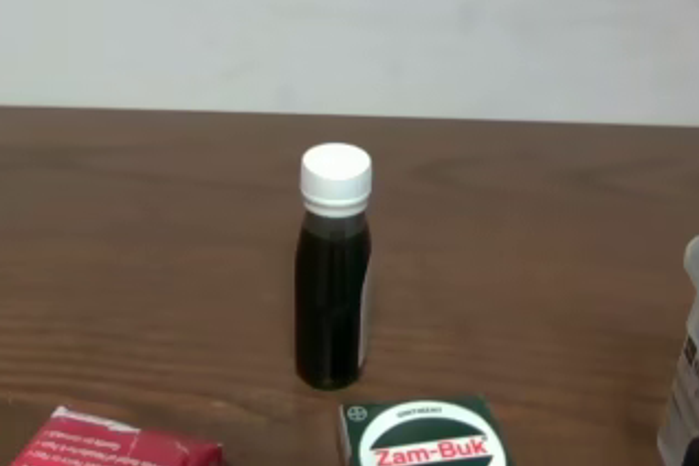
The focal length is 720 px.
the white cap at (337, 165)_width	2.8 centimetres
